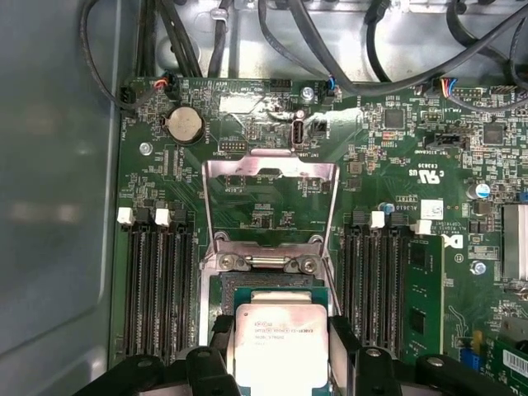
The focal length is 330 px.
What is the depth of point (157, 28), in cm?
21.3
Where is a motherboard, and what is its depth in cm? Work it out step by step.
Pixel: (277, 183)
Edge pixels: (117, 219), (518, 231)
Size in the image = √((518 − 117)² + (231 − 219)²) = 401 px
True size ≈ 21.8 cm
Distance from the camera = focal length × true size ÷ size in the image = 330 × 21.8 ÷ 401 = 17.9 cm
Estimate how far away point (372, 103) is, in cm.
19.3
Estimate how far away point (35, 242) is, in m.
0.130
